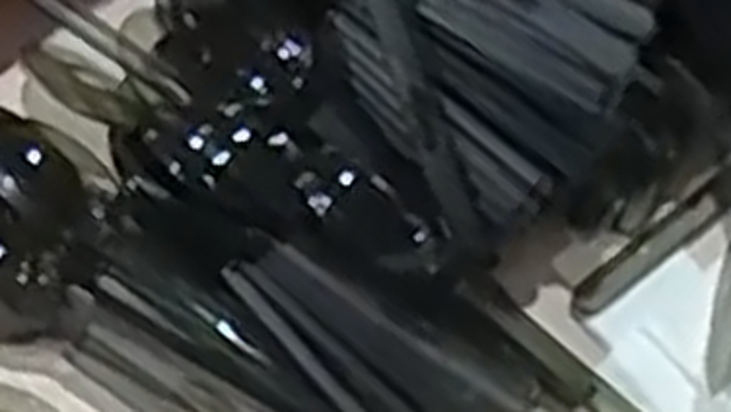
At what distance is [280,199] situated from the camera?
0.422 meters

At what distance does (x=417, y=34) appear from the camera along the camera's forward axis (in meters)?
0.423

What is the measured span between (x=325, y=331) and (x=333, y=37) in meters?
0.084

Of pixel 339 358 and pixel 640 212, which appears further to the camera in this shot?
pixel 640 212

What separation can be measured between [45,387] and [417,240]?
11.0 cm

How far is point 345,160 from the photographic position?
425mm

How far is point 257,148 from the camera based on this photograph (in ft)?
1.423

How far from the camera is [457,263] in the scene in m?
0.415

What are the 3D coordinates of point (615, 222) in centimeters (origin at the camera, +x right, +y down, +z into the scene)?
(7.4, 0.5, 45.5)

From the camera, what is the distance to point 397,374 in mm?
414

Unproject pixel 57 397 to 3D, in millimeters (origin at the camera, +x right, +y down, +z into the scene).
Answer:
(-84, 52, 415)

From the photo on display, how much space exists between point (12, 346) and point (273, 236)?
0.078 m

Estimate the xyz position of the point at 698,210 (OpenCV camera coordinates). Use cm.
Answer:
(9.9, 0.2, 46.1)

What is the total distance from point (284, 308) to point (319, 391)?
0.97 inches

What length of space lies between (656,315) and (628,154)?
0.155ft

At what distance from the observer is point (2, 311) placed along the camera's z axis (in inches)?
16.26

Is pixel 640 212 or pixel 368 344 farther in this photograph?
pixel 640 212

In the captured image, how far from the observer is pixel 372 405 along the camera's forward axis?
1.354ft

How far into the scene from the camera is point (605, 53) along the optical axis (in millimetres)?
413

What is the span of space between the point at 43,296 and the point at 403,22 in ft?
0.407
